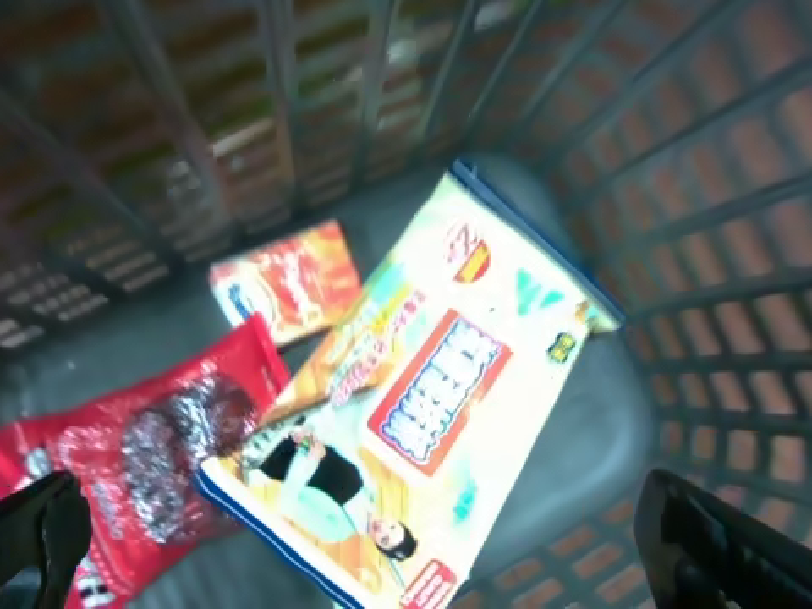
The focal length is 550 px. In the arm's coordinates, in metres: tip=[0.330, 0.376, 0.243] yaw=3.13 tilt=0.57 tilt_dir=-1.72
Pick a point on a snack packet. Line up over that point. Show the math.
Snack packet: pixel (413, 406)
Spot straight below the gripper: (327, 414)
Offset right in the image: about 0.044 m
Offset up in the image: about 0.004 m
Image right, in the arm's axes = (cos(yaw), sin(yaw)) = (cos(3.13), sin(3.13)) = (-1.000, 0.012)
Image up, in the arm's axes = (-sin(yaw), cos(yaw)) = (-0.012, -1.000)
Move = offset right * image right + offset up * image up = 0.044 * (-1.000, 0.012) + 0.004 * (-0.012, -1.000) = (-0.044, -0.003) m
Goal = tip + move = (0.330, 0.376) + (-0.044, -0.003) = (0.286, 0.373) m
Length of the move = sqrt((-0.044)^2 + (-0.003)^2) = 0.044 m
Already lined up (within 0.02 m)? 0.044 >= 0.02, so no
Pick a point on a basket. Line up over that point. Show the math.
Basket: pixel (741, 254)
Spot straight below the gripper: (327, 414)
Offset right in the image: about 0.173 m
Offset up in the image: about 0.073 m
Image right, in the arm's axes = (cos(yaw), sin(yaw)) = (cos(3.13), sin(3.13)) = (-1.000, 0.012)
Image up, in the arm's axes = (-sin(yaw), cos(yaw)) = (-0.012, -1.000)
Move = offset right * image right + offset up * image up = 0.173 * (-1.000, 0.012) + 0.073 * (-0.012, -1.000) = (-0.174, -0.071) m
Goal = tip + move = (0.330, 0.376) + (-0.174, -0.071) = (0.156, 0.305) m
Length of the move = sqrt((-0.174)^2 + (-0.071)^2) = 0.188 m
Already lined up (within 0.02 m)? 0.188 >= 0.02, so no
